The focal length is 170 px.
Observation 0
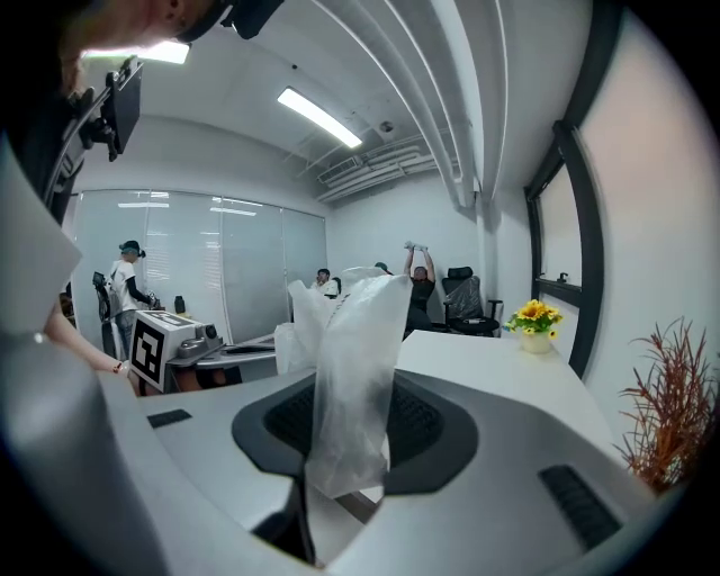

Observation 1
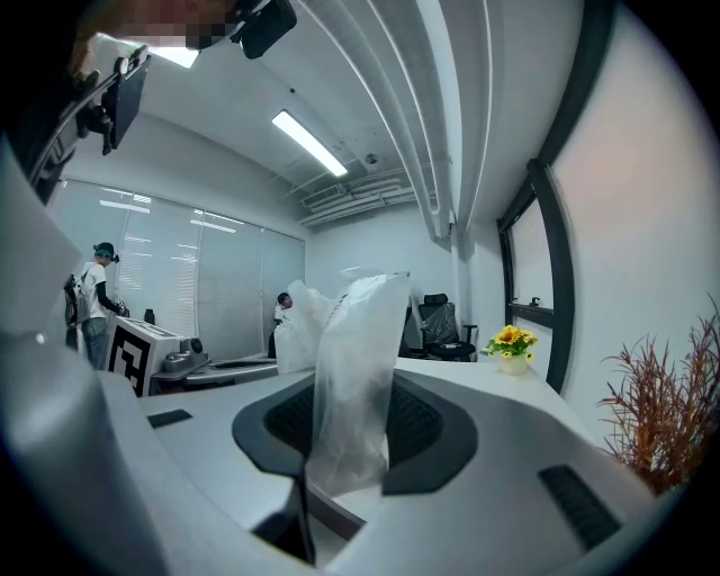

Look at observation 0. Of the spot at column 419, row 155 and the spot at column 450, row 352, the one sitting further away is the spot at column 419, row 155.
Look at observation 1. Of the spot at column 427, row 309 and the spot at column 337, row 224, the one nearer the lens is the spot at column 427, row 309.
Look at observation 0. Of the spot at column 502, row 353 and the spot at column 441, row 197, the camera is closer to the spot at column 502, row 353.
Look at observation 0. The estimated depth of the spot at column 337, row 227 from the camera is 3.8 m.
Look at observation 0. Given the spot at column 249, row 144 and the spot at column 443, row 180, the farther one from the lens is the spot at column 249, row 144.
